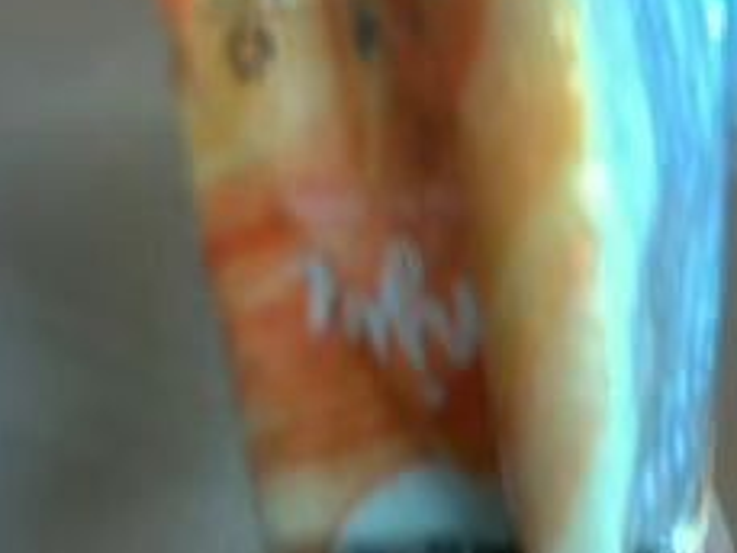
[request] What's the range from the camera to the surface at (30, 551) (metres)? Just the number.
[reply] 0.234
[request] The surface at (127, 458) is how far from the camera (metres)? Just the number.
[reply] 0.241
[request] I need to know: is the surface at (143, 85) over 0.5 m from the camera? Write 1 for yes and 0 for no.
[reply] 0
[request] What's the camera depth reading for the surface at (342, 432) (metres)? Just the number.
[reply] 0.091
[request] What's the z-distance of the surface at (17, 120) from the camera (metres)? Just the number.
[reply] 0.241
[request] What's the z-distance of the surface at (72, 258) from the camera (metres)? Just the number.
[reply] 0.241
